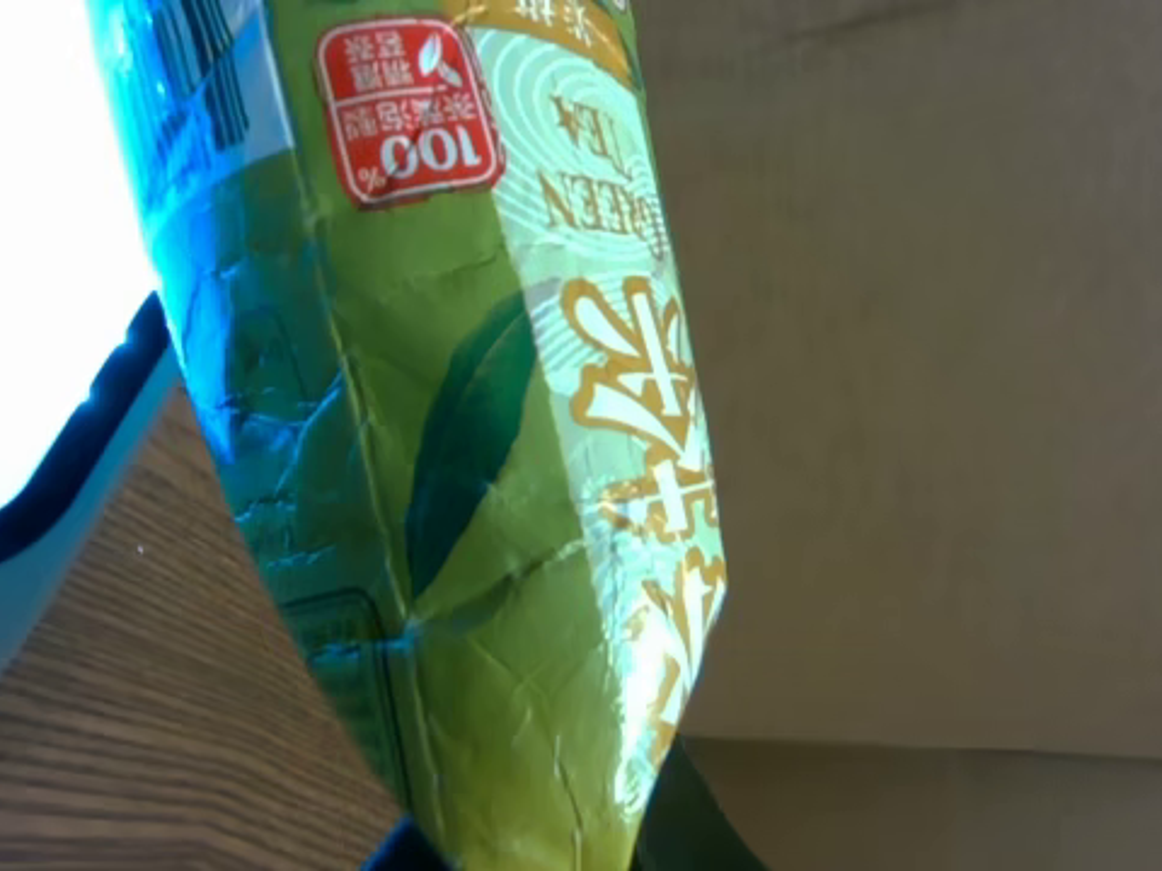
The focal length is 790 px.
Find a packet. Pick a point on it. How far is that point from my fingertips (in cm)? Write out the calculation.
Where the fingertips would meet: pixel (560, 719), depth ≈ 9.5 cm
Packet: pixel (388, 146), depth ≈ 6.8 cm
Ahead = object depth − fingertip depth = 6.8 − 9.5 = -2.7 cm
Right of the fingertips ≈ -1.5 cm
Down from the fingertips ≈ -6.0 cm
Distance = √(ahead² + right² + down²) = √((-2.7)² + (-1.5)² + (-6.0)²) = 6.7 cm
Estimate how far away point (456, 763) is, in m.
0.062
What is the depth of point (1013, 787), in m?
0.659
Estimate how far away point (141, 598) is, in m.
0.188
